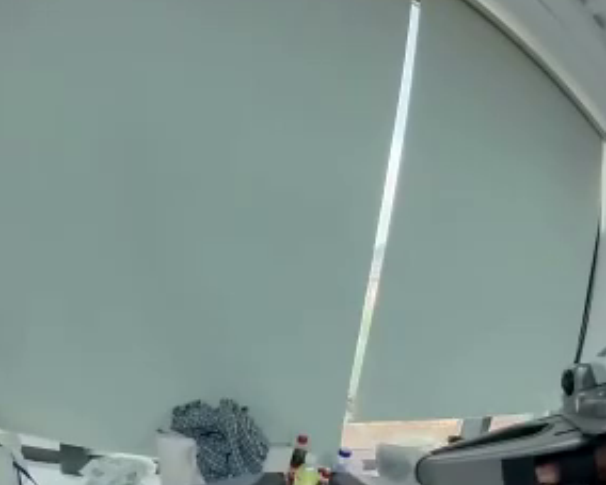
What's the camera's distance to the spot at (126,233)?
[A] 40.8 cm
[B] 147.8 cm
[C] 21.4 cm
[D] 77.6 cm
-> D
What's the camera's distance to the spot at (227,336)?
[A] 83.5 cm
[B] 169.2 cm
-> A
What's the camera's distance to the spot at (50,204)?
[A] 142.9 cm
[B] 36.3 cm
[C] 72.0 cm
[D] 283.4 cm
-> C
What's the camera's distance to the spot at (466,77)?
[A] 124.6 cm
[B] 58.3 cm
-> A
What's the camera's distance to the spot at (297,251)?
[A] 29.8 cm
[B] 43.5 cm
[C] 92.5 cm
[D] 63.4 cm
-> C
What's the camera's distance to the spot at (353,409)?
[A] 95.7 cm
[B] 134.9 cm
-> A
